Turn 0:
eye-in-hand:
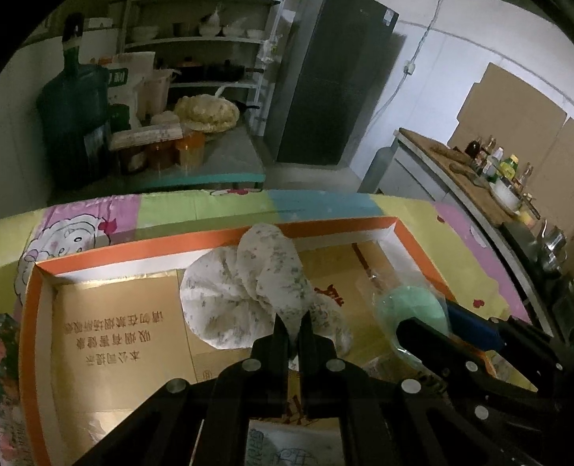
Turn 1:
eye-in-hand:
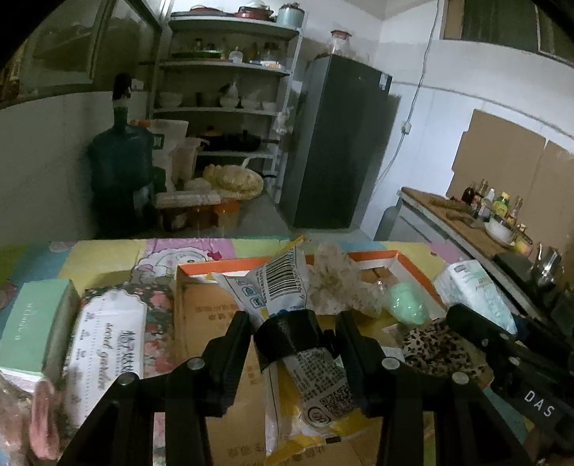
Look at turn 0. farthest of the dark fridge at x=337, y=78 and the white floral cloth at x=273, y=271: the dark fridge
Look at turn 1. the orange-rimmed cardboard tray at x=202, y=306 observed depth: 0.7 feet
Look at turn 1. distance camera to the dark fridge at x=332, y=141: 5.7 feet
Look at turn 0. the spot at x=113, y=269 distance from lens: 0.4 feet
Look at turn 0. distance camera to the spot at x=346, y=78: 4.7 feet
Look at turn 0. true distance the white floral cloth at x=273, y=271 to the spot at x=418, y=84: 6.0 feet
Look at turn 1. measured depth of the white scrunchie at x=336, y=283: 0.7 feet
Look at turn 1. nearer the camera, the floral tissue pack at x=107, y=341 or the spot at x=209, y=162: the floral tissue pack at x=107, y=341
